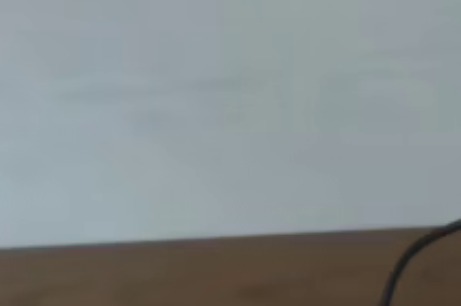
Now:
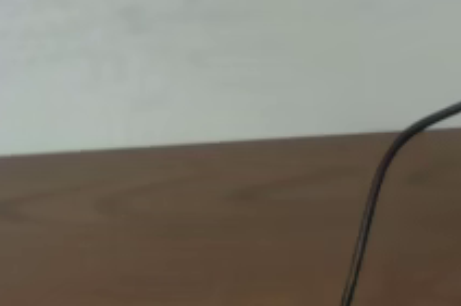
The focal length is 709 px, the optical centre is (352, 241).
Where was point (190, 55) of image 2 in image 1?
[209, 155]
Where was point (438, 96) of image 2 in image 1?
[447, 195]
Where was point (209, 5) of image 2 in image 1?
[229, 110]
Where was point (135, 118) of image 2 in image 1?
[155, 214]
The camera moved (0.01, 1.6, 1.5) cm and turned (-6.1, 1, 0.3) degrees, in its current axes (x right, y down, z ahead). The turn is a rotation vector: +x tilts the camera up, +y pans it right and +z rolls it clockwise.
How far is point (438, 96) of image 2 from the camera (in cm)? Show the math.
Match in image 1: (447, 195)
Lens distortion: small
Corrected for the turn = (447, 195) rotated by (6.1, -1, -0.3) degrees = (435, 118)
Shift in y = 118 - 96 = 22 px
Pixels from centre = 118 - 241 = -123 px
Depth = (focal length * move down - pixels from centre * move ahead) / shift = (709 * 1.6 - (-123) * 1.5) / 22 = (1134.4 - (-184.5)) / 22 = 1318.9 / 22 = 60.0 cm
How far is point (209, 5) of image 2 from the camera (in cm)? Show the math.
Match in image 1: (229, 110)
Lens distortion: small
Corrected for the turn = (229, 110) rotated by (6.1, -1, -0.3) degrees = (212, 30)
Shift in y = 30 - 5 = 25 px
Pixels from centre = 30 - 241 = -211 px
Depth = (focal length * move down - pixels from centre * move ahead) / shift = (709 * 1.6 - (-211) * 1.5) / 25 = (1134.4 - (-316.5)) / 25 = 1450.9 / 25 = 58.0 cm
